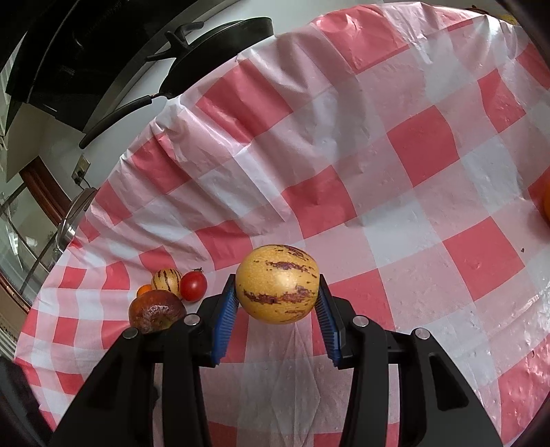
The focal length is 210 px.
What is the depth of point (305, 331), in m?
0.14
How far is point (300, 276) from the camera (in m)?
0.10
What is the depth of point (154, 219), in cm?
21.5
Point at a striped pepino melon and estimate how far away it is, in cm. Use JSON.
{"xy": [277, 284], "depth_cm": 9.2}
